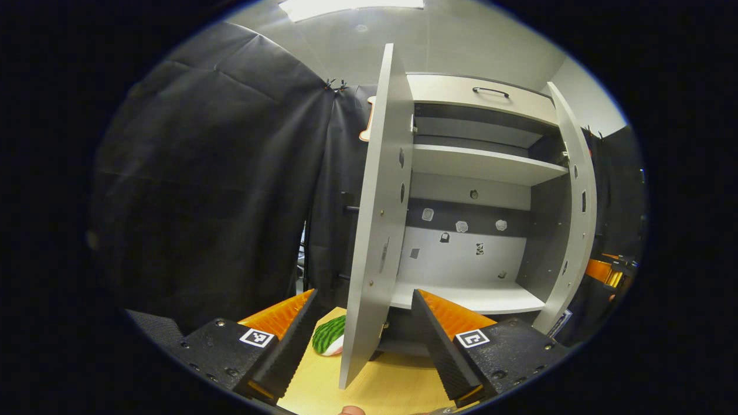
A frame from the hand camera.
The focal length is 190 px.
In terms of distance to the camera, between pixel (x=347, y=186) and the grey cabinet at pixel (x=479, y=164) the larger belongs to pixel (x=347, y=186).
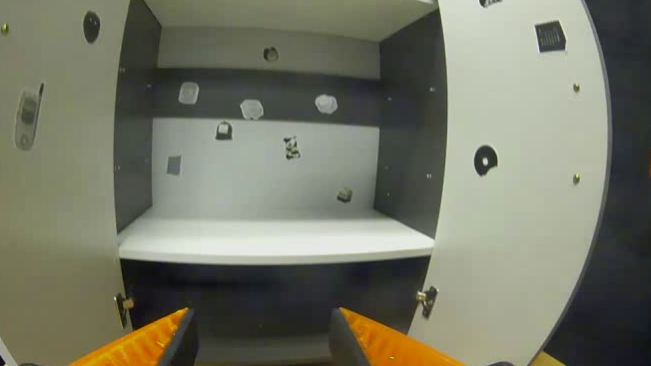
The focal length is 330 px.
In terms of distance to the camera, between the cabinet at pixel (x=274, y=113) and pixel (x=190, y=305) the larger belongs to the cabinet at pixel (x=274, y=113).
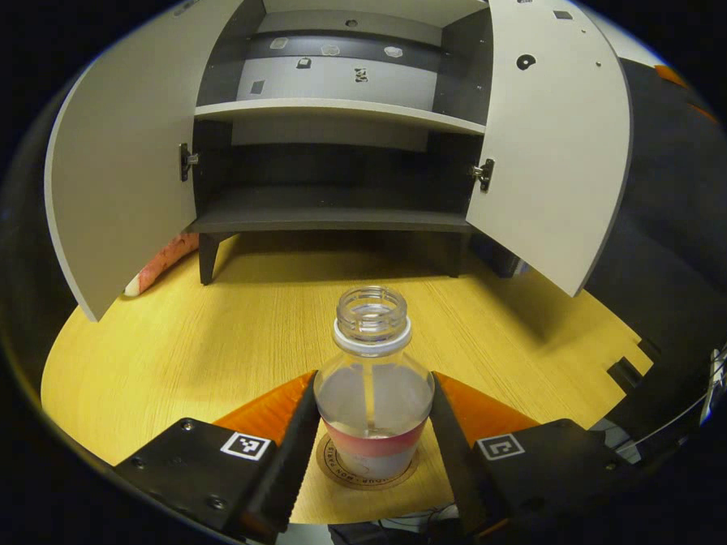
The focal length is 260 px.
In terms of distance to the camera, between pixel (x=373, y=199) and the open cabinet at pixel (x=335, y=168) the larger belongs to the open cabinet at pixel (x=335, y=168).
